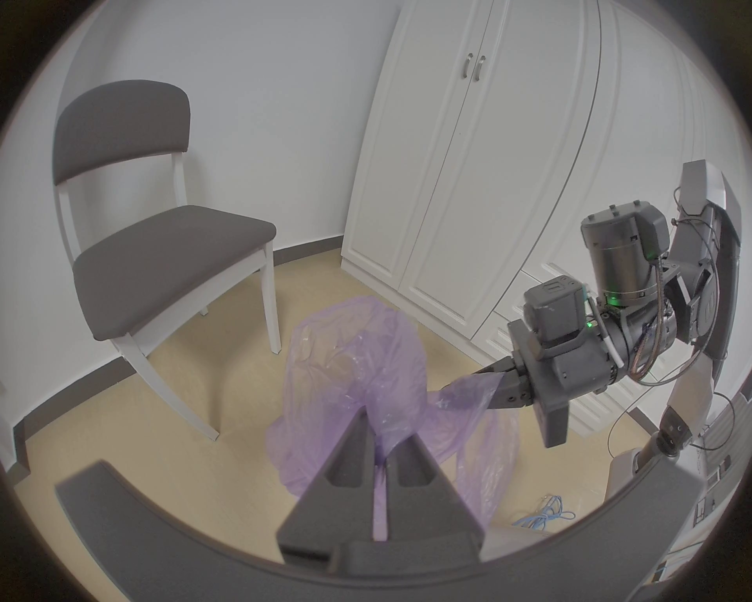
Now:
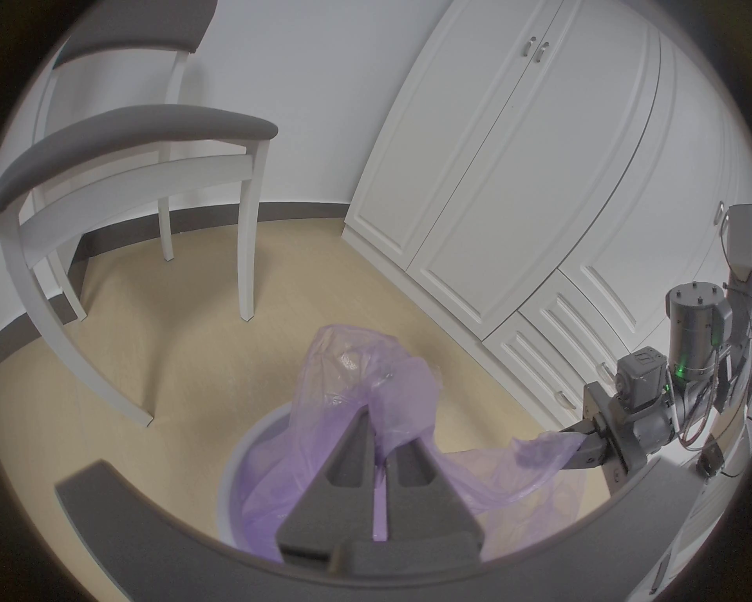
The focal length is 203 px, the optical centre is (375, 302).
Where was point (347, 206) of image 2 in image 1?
[341, 238]
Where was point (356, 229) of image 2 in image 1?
[351, 260]
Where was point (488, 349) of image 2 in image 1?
[477, 346]
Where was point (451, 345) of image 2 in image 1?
[446, 346]
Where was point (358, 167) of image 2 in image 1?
[345, 202]
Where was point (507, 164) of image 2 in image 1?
[462, 187]
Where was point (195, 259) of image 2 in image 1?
[226, 310]
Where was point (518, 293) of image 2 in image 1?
[491, 295]
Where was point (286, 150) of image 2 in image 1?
[280, 205]
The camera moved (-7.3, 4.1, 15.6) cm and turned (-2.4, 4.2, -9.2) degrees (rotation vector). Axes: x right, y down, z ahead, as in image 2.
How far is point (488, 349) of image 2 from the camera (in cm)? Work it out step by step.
Same point in image 1: (477, 346)
Lens distortion: too large to triangulate
Depth by eye ≈ 67.9 cm
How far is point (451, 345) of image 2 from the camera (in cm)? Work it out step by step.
Same point in image 1: (446, 346)
Lens distortion: small
With the camera's turn undone = (446, 346) rotated by (2.4, -4.2, 9.2) degrees = (422, 346)
Parallax in x = 422 - 451 = -29 px
Pixels from centre = 422 - 375 = 47 px
Depth = (focal length * move right - pixels from centre * move ahead) / parallax = (203 * (-7.3) - 47 * 15.6) / (-29) = (-1481.9 - 733.2) / (-29) = -2215.1 / (-29) = 76.4 cm
